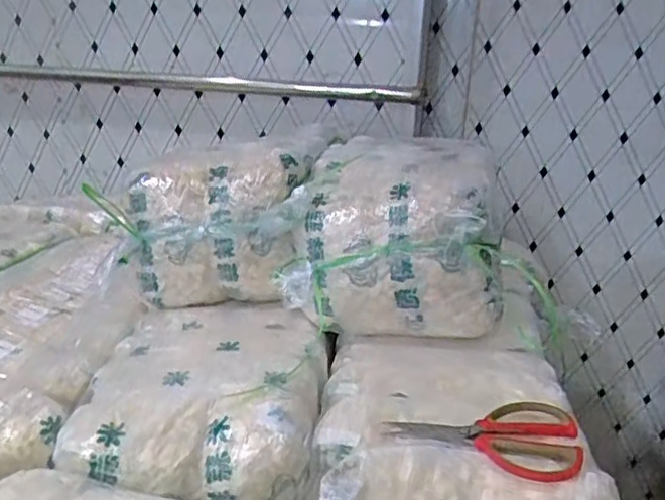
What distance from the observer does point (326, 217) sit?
2.619 feet

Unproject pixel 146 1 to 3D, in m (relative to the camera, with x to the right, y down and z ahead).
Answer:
(-0.455, -0.608, 1.546)

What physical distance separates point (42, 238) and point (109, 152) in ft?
1.990

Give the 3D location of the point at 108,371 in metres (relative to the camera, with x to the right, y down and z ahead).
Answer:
(-0.262, 0.142, 0.739)

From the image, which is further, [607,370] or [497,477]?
[607,370]

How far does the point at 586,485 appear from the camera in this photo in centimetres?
55.9

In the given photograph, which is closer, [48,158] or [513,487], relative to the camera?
[513,487]

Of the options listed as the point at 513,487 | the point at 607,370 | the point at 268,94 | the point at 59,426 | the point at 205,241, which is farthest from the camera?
the point at 607,370

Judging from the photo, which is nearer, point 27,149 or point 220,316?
point 220,316

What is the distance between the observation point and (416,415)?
2.184ft

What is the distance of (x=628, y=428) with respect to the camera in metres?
1.747

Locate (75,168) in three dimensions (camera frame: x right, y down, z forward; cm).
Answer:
(-71.1, -22.4, 174.5)

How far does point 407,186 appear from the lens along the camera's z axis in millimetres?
797

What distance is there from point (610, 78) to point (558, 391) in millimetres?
929

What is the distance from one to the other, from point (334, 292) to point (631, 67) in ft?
3.248

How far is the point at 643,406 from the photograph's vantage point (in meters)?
1.709

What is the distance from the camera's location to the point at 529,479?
0.573 m

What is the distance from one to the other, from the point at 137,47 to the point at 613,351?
1.474m

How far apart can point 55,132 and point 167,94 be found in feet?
1.183

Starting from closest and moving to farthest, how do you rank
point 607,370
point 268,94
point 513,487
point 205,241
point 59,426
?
point 513,487, point 59,426, point 205,241, point 268,94, point 607,370

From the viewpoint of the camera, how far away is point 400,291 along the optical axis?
0.765m

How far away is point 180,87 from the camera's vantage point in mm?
1587

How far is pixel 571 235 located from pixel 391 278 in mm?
1045
